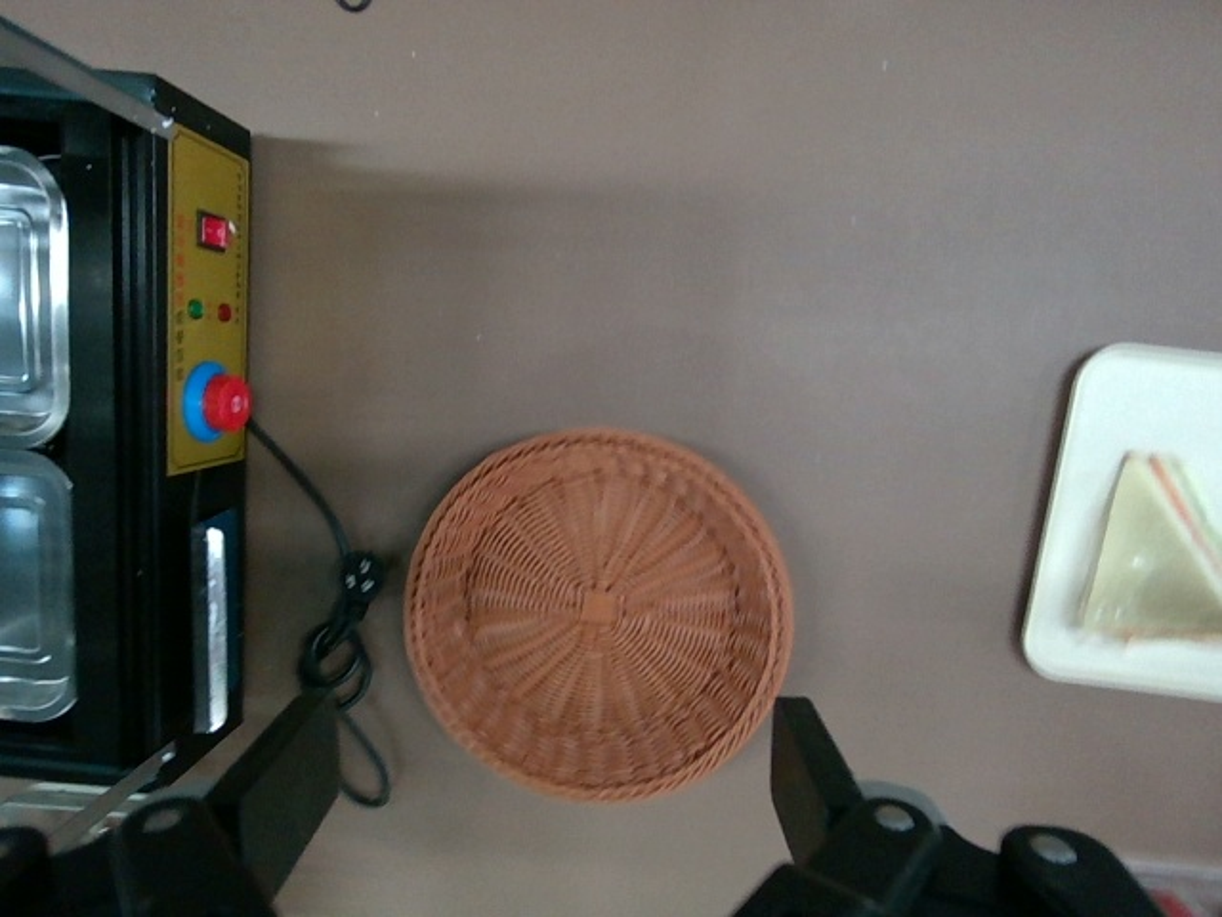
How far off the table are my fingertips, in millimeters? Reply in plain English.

The tips are 435 millimetres up.

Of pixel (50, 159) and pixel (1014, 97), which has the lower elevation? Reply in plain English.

It's pixel (1014, 97).

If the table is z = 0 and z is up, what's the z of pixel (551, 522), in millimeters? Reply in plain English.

Its height is 15 millimetres.

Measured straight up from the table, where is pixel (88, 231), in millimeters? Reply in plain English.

It's 136 millimetres up.

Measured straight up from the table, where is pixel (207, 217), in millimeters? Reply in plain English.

Its height is 72 millimetres.

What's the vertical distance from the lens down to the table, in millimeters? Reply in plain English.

It's 589 millimetres up.

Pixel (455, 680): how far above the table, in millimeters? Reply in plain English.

It's 36 millimetres up.

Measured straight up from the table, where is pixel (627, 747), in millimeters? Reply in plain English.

It's 27 millimetres up.

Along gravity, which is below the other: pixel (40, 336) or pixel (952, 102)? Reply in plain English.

It's pixel (952, 102).

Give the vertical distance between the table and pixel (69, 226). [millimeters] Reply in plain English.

Its height is 137 millimetres.

